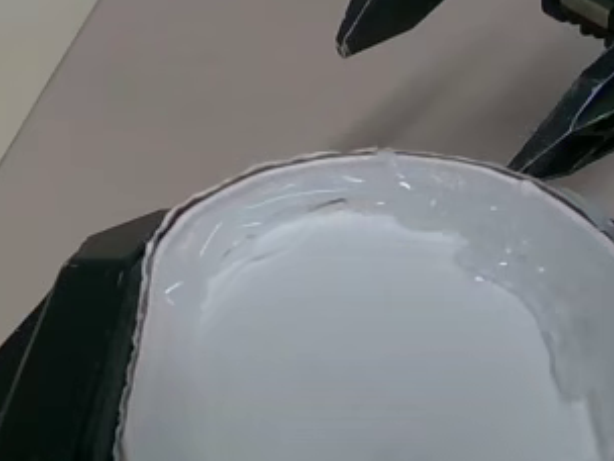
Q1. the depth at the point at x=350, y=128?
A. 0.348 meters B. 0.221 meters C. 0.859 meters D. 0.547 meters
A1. A

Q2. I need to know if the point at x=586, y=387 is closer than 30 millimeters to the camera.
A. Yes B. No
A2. B

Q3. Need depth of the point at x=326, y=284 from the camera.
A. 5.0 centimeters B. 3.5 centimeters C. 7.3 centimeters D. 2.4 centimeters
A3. C

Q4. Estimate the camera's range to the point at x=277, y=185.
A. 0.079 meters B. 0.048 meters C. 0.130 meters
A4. A

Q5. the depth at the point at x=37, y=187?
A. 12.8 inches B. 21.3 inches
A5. A

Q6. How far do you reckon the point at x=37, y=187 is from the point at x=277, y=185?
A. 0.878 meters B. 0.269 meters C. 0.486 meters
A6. B

